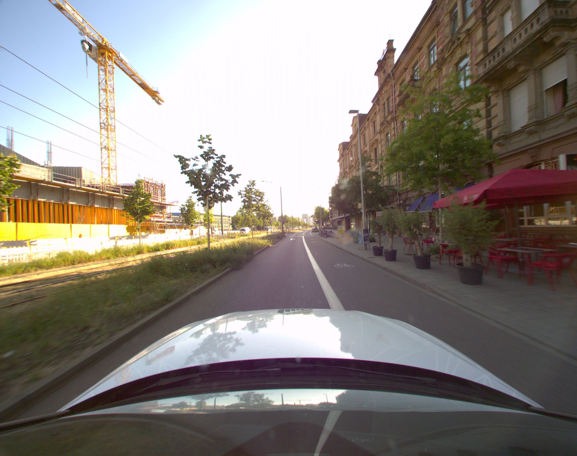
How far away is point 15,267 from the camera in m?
9.31

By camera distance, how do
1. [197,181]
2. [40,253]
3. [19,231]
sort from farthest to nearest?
[19,231], [40,253], [197,181]

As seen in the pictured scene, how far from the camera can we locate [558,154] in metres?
8.67

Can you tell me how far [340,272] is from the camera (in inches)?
293

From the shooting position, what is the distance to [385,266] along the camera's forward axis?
7735mm

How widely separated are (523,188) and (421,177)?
4523 mm

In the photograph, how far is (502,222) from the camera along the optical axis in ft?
36.5

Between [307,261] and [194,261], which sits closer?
[194,261]

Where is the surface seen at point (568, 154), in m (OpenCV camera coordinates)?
(10.13, -2.60, 7.92)

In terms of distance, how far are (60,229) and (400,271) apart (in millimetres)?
27472

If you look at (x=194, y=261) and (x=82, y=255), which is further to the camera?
(x=82, y=255)

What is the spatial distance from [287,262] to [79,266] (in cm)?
1117

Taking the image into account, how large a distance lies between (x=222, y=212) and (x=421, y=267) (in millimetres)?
40896

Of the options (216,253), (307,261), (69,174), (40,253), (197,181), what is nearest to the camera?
(216,253)

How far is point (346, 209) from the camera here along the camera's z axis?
2691 cm

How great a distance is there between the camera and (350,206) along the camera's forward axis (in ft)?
90.8

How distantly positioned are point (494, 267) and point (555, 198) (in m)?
2.90

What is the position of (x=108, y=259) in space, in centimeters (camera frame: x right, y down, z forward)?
(-1203, 211, 1408)

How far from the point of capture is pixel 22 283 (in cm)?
754

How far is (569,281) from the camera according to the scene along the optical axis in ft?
15.6

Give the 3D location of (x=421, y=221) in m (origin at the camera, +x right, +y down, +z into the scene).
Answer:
(4.29, -0.17, 7.17)

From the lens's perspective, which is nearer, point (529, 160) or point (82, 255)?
point (529, 160)

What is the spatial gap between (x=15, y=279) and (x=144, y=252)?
883 cm
